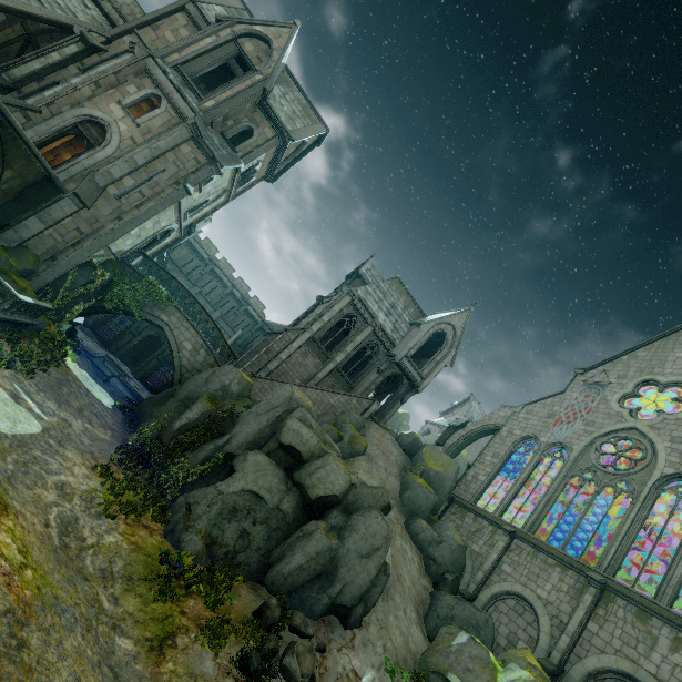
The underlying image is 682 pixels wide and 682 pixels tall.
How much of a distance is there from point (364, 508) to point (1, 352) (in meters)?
15.4

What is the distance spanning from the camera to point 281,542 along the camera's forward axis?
552 inches

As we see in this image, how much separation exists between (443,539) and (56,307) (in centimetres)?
2535

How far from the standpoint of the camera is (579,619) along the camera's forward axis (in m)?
15.8

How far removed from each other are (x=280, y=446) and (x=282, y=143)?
19.6 m

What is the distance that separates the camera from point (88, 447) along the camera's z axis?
14.7 metres

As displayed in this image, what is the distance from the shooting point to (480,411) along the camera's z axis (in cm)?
6980

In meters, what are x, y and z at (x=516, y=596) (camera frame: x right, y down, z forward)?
(9.09, 13.26, 18.33)

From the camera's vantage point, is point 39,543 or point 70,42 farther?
point 70,42

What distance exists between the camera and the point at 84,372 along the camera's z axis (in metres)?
22.4

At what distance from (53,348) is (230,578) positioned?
1430 cm

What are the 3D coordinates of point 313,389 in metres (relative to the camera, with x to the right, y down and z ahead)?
(-2.10, 3.72, 26.77)

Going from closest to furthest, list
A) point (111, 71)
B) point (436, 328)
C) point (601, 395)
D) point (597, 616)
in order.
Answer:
point (597, 616)
point (111, 71)
point (601, 395)
point (436, 328)

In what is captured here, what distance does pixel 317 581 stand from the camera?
506 inches

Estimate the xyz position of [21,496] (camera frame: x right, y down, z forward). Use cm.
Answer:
(-810, 395, 889)

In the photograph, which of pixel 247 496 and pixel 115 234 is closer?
pixel 247 496

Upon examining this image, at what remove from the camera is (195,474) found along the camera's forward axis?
17.1m

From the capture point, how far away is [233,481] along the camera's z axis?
47.5 ft

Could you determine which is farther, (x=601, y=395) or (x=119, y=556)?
(x=601, y=395)

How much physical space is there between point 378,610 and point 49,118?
87.6 ft

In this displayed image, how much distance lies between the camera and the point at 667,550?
3069 centimetres

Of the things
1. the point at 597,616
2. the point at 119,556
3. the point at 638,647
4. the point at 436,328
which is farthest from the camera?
the point at 436,328

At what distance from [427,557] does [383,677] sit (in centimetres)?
904
